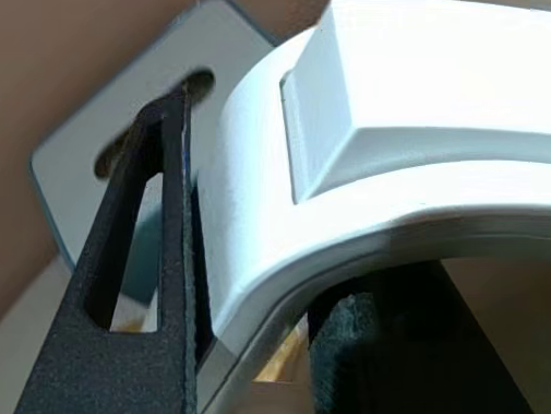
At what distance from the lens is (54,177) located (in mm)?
429

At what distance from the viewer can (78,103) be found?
17.58 inches

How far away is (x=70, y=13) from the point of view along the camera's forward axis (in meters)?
0.40

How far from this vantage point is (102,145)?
0.42 m

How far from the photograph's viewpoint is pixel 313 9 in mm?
513

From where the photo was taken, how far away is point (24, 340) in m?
0.52

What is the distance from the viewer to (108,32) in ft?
1.40

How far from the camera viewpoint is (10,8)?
379mm

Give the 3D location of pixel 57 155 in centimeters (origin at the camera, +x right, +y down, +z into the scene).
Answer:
(-13.9, -3.2, 43.7)

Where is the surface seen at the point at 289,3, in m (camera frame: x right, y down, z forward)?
(0.008, -0.142, 0.495)

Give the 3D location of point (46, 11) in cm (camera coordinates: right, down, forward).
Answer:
(-13.4, -11.3, 39.3)

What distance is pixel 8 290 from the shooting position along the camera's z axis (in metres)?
0.52
